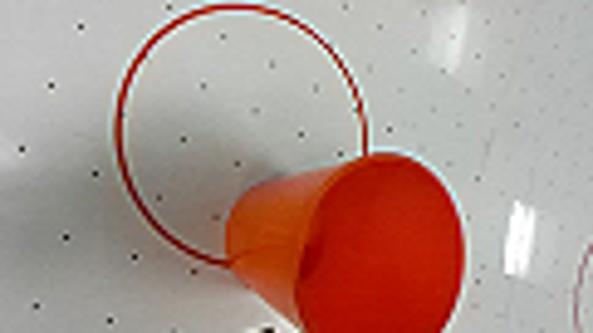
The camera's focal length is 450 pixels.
The additional distance from the camera to pixel (x=428, y=46), beyond the cup @ (x=355, y=261), is 6.5 cm.
Between pixel (x=428, y=26) and pixel (x=531, y=17), the one lying at greater depth is pixel (x=531, y=17).
From the viewpoint of this photo, pixel (x=164, y=306) is 19.4 cm away.
Seen from the camera, pixel (x=585, y=281) lies at a depth of 33.4 cm.
Pixel (x=482, y=159) has a depth from the camera of 28.4 cm.
Measured from the camera, pixel (x=178, y=310) is 19.6 cm away.
